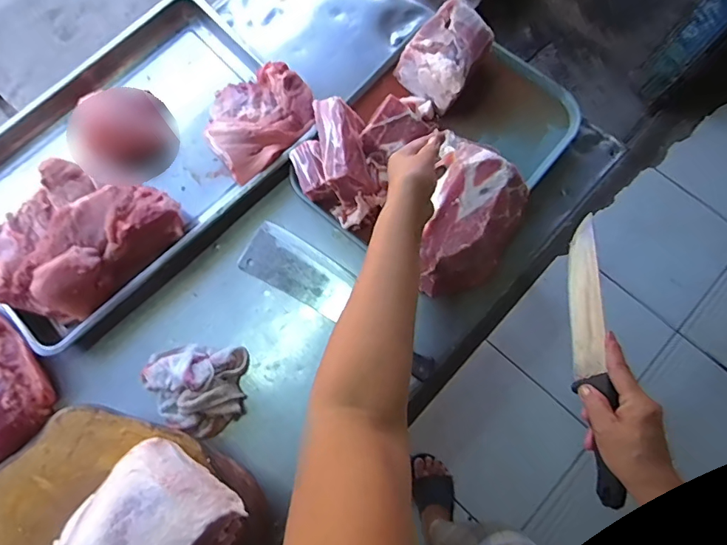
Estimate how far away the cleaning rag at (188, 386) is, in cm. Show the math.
Edges: (141, 372), (246, 372)
True size across the line of sight ≈ 15.9 cm
Size in the image = 246 − 141 = 105 px
Focal length ≈ 460 px
Distance from the camera = focal length × true size / size in the image = 460 × 15.9 / 105 = 69.7 cm
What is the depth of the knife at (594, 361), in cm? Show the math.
Edges: (576, 228), (615, 510)
True size across the line of sight ≈ 33.0 cm
Size in the image = √((615 − 576)² + (510 − 228)²) = 285 px
Distance from the camera = focal length × true size / size in the image = 460 × 33.0 / 285 = 53.3 cm
